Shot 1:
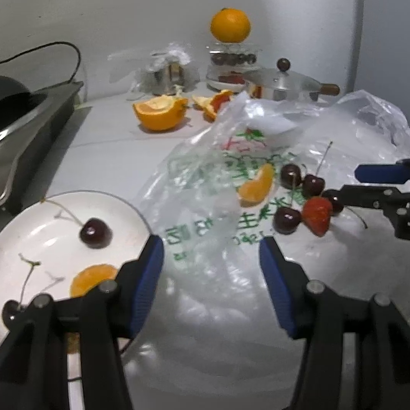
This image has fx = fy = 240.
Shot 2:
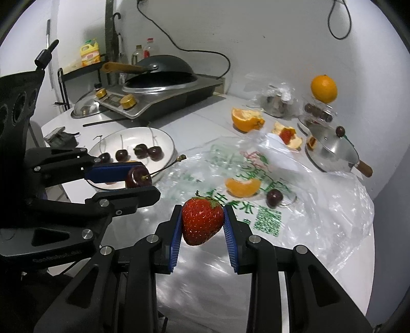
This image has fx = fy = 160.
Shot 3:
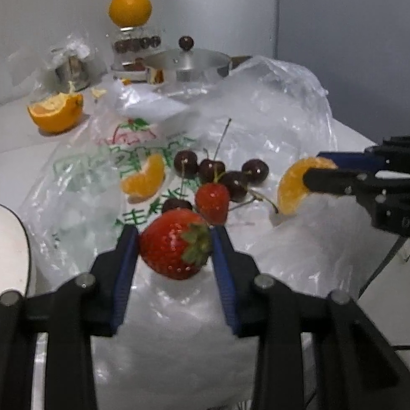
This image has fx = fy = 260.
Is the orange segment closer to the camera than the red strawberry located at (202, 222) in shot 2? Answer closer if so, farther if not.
Farther
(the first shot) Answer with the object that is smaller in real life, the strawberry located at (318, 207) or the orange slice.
The strawberry
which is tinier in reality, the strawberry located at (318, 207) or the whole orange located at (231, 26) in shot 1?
The strawberry
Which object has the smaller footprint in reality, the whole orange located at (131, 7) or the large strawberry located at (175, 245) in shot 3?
The large strawberry
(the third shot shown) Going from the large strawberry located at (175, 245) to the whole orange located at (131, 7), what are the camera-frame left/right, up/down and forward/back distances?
Left 87 millimetres; up 366 millimetres; forward 348 millimetres
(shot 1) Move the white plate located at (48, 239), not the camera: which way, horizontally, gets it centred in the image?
Right
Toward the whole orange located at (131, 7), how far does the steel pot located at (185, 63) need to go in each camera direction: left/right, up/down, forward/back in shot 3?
Left 107 millimetres; up 151 millimetres; forward 30 millimetres
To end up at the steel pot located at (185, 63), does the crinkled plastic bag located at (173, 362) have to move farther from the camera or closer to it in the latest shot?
Farther
